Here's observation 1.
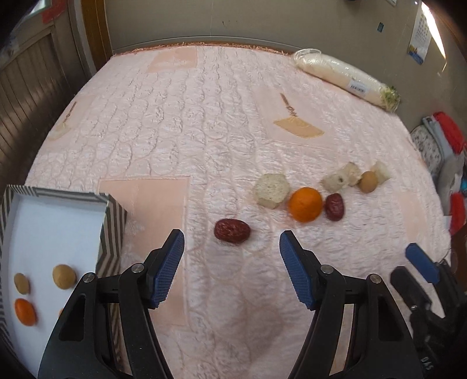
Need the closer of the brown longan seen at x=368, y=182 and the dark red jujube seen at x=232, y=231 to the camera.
the dark red jujube
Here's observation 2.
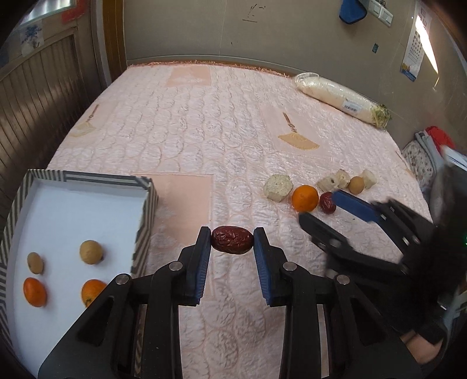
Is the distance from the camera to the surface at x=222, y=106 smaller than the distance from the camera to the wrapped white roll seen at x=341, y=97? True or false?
true
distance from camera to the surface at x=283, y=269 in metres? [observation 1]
approximately 0.135 meters
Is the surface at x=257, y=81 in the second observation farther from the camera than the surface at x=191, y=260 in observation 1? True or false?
true
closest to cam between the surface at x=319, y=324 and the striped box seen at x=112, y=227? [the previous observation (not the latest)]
the surface at x=319, y=324
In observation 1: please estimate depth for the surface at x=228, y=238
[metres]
approximately 0.133 meters
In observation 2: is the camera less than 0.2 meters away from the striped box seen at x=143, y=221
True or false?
true
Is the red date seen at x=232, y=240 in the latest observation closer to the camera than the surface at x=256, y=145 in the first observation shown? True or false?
true
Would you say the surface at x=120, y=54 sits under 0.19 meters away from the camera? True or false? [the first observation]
false
